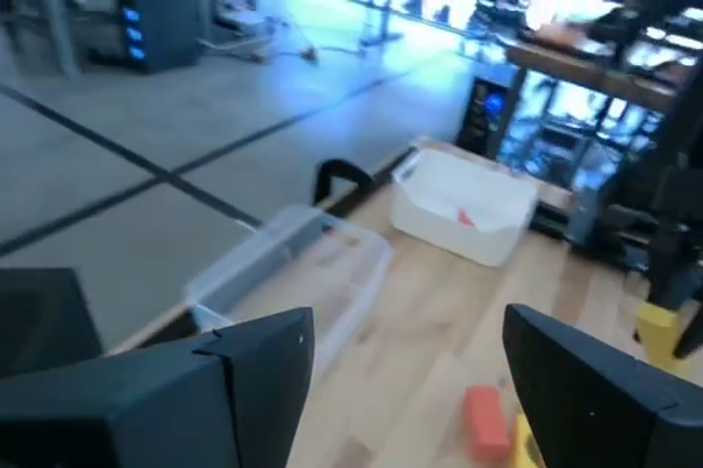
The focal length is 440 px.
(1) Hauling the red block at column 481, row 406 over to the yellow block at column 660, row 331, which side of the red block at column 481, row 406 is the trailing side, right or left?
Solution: left
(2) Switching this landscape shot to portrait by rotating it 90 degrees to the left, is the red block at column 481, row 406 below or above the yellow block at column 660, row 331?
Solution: below
